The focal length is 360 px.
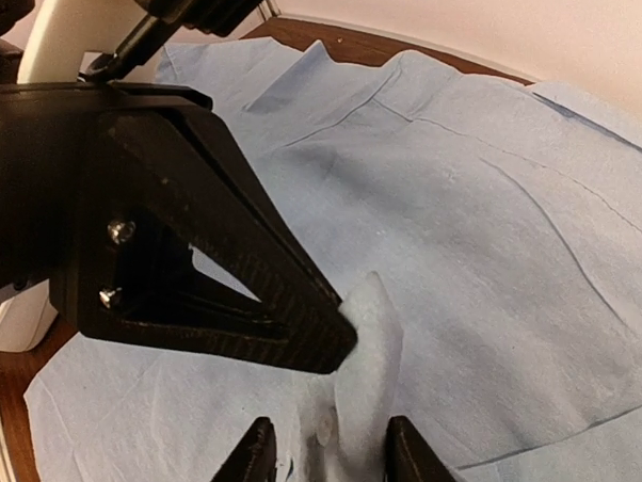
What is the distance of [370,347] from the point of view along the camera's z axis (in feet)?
0.287

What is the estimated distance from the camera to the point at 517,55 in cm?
33.0

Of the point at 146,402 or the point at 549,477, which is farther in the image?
the point at 146,402

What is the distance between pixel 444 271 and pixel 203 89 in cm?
40.3

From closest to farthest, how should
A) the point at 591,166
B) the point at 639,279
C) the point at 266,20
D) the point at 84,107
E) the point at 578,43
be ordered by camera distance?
the point at 84,107 → the point at 639,279 → the point at 591,166 → the point at 578,43 → the point at 266,20

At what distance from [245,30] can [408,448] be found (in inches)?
26.75

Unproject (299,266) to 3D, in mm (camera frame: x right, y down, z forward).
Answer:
(-5, 6, 89)

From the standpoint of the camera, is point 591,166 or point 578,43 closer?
point 591,166

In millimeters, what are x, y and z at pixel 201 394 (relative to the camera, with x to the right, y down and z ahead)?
(-88, 112, 239)

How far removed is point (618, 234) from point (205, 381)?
0.308 meters

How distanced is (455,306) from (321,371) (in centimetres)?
15.4

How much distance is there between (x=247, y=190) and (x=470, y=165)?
0.203 metres

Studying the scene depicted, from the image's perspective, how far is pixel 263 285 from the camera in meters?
0.082

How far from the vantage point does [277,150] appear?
339 millimetres

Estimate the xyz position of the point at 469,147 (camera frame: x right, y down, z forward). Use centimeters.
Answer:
(12.0, -7.6, 27.0)

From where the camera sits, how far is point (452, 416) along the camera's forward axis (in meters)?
0.188

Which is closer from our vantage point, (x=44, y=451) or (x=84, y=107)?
(x=84, y=107)

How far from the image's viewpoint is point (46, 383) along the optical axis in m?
0.284

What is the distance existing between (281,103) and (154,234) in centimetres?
33.0

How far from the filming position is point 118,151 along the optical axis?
0.067 meters

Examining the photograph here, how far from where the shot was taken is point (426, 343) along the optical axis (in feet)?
0.702

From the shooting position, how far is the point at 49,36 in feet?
0.204

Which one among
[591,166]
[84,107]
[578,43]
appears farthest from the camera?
[578,43]
